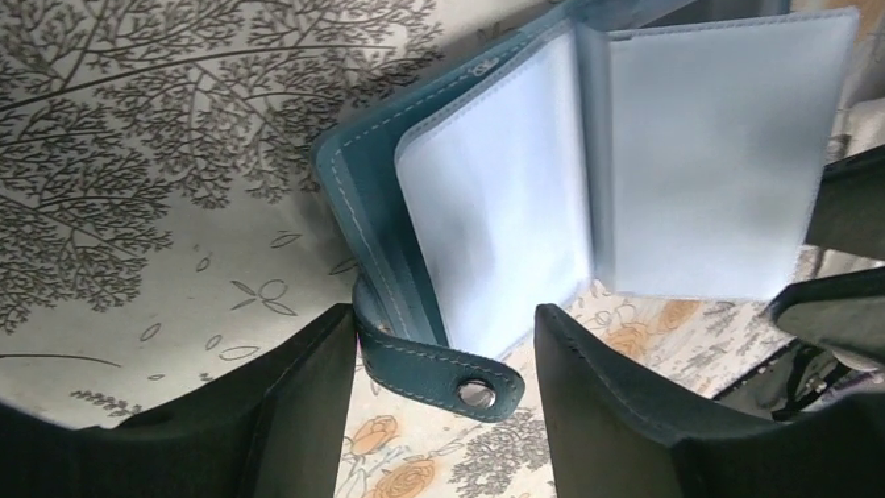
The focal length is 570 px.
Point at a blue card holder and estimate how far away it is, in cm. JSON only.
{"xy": [512, 190], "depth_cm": 15.2}
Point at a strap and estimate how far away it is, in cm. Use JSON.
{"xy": [439, 376], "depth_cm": 13.4}
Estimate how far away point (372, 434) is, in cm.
19.8
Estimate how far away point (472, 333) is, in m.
0.167
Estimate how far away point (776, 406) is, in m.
0.412
